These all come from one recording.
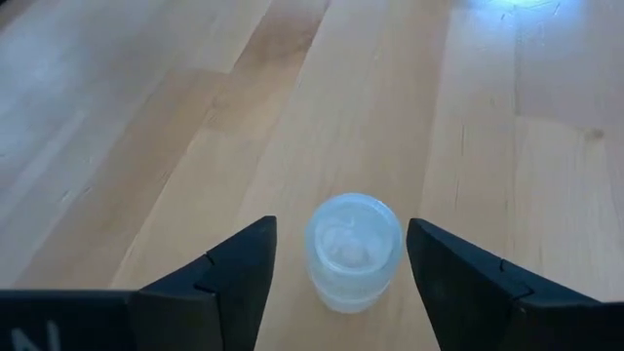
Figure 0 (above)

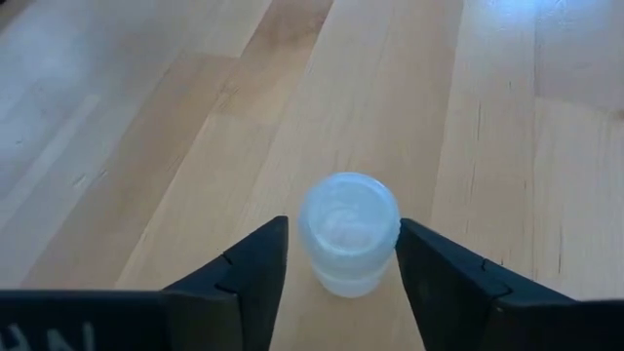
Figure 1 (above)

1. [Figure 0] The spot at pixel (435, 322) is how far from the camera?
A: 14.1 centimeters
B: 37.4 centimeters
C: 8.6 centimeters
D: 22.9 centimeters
C
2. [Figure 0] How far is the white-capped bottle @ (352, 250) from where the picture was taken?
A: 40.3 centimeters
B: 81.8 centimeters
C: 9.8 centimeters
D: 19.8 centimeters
C
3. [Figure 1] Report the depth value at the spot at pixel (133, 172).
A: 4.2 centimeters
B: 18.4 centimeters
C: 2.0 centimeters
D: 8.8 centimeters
B
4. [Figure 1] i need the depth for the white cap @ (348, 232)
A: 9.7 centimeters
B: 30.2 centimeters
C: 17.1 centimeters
A
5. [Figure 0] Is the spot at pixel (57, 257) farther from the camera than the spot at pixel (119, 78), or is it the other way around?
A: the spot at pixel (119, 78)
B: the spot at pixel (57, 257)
A
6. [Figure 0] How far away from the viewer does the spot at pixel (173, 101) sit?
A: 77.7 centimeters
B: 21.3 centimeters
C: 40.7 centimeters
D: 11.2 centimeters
B
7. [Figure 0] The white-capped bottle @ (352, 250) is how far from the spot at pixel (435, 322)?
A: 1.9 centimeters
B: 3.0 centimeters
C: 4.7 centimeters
B
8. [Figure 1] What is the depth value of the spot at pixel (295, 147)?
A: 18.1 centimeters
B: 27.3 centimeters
A
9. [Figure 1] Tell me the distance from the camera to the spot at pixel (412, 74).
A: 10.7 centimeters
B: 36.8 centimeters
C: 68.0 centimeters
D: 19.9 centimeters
D
